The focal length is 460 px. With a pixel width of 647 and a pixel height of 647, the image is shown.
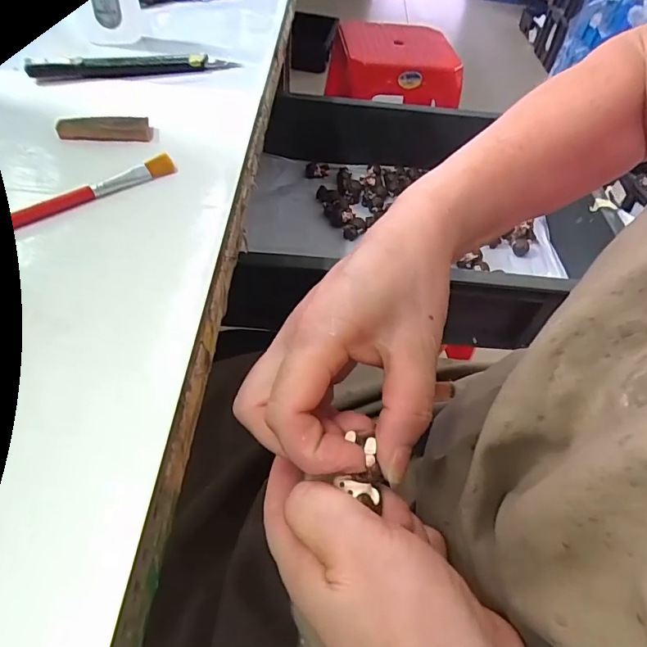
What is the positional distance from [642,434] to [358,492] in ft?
0.34

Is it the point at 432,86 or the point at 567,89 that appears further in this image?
the point at 432,86

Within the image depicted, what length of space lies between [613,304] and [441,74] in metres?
1.13

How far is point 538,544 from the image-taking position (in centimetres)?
14.9

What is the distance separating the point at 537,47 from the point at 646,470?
2.55 meters

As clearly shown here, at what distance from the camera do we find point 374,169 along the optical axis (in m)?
0.78

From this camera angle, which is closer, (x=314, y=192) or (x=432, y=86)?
(x=314, y=192)

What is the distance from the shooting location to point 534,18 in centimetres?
231.8

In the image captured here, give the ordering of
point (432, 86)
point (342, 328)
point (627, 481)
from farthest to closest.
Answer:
point (432, 86) > point (342, 328) > point (627, 481)

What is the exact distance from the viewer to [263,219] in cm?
66.7

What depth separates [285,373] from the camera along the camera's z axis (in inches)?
7.18

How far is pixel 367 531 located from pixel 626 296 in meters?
0.12

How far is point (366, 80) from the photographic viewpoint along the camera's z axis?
1113mm

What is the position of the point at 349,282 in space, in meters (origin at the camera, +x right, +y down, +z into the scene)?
(0.011, -0.018, 0.195)

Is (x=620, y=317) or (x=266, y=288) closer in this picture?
(x=620, y=317)

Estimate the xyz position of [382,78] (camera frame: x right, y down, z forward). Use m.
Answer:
(0.143, -0.589, 1.103)

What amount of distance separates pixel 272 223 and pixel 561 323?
1.793 ft

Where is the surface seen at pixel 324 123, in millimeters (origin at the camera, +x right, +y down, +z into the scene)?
(2, -340, 778)

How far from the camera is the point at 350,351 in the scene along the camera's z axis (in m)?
0.19

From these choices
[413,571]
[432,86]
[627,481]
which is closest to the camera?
[627,481]

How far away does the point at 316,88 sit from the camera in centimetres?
195.7

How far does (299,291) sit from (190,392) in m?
0.34

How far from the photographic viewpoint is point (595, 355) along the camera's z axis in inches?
6.37
